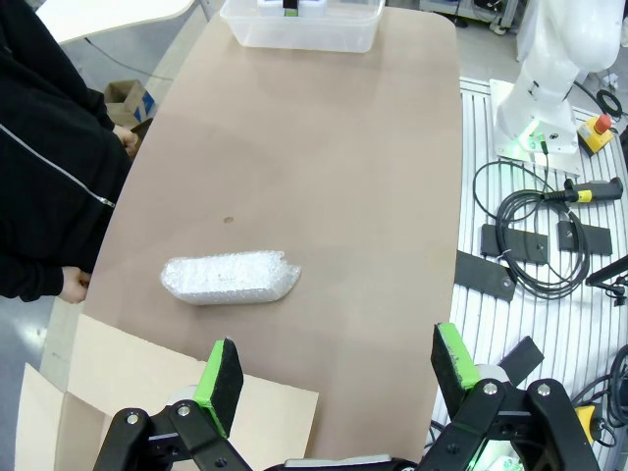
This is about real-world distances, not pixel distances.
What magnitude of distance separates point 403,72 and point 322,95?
0.170 meters

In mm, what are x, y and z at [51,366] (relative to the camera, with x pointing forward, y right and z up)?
(1434, -1392, -677)

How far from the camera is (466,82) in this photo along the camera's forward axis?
2.608 feet

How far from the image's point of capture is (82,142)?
0.569 metres

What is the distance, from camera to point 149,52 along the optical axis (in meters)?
2.030

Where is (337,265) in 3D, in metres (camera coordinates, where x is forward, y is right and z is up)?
(0.515, 0.035, -0.038)

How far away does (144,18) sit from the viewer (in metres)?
0.812

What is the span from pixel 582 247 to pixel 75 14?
1765 millimetres

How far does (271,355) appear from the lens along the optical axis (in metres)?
0.481

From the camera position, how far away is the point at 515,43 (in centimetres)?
175.1

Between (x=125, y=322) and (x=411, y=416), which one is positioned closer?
(x=411, y=416)

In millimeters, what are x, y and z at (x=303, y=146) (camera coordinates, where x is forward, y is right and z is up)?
(588, -16, 157)

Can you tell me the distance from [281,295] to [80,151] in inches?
18.84

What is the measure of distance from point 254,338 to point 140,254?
248 mm

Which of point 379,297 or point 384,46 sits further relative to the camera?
point 384,46

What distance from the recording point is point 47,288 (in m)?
0.572

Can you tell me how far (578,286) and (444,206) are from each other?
1.142 ft

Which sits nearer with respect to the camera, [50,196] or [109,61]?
[50,196]

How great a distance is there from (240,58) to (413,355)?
663mm

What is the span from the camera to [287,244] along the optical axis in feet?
1.750

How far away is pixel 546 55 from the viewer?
0.479m

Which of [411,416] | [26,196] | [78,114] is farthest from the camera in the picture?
[78,114]

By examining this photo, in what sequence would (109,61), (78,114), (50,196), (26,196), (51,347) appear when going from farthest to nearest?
(109,61), (51,347), (78,114), (50,196), (26,196)
